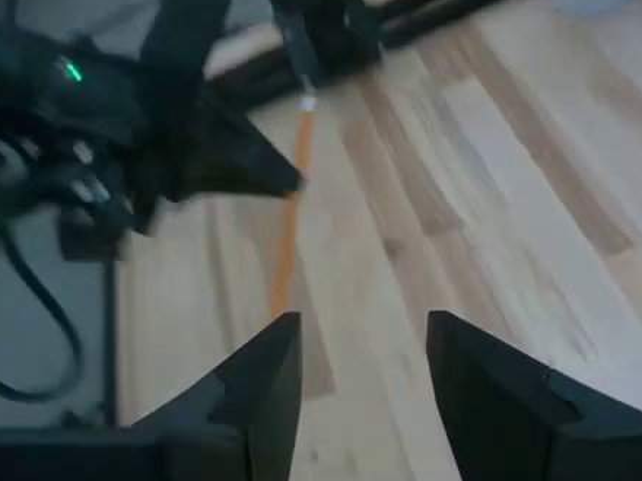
Is the distance from the camera to the spot at (622,105) greater than the distance to the spot at (60,117)? Answer yes or no.

yes

Looking at this photo, what's the depth of the spot at (458,120)? Reply in plain English.

It's roughly 540 mm from the lens.

Range to the spot at (317,286)? Reply in plain English.

The depth is 492 mm.

What's the z-distance of the spot at (526,289) from the camera? Reply in plain English.

Depth: 424 mm.

Tell me the distance from the viewpoint to the spot at (327,346). Reply in plain English.

Its depth is about 457 mm.

Less than 200 mm between the lens and the spot at (544,245)? Answer yes or no.

no

What distance is there between the spot at (60,117) and the spot at (544,245)? Reply in plain English.

It comes to 400 mm.

